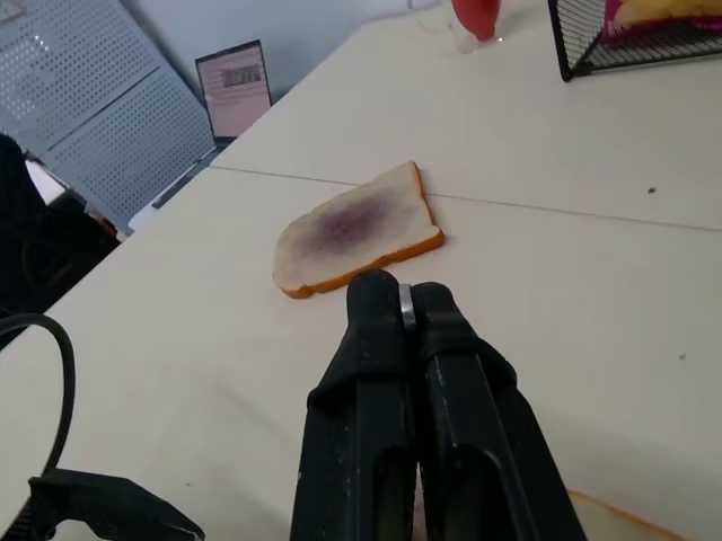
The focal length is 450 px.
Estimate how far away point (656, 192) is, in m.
0.250
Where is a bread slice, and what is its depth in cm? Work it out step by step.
Location: (375, 225)
Opposite edges: (274, 265), (427, 203)
Apparent span = sqrt((427 - 274)**2 + (265 - 203)**2) = 165 px
Actual span ~ 13.3 cm
Depth = focal length * actual span / apparent span = 450 * 13.3 / 165 = 36.3 cm
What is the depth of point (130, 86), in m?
1.392
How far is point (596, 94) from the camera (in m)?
0.339
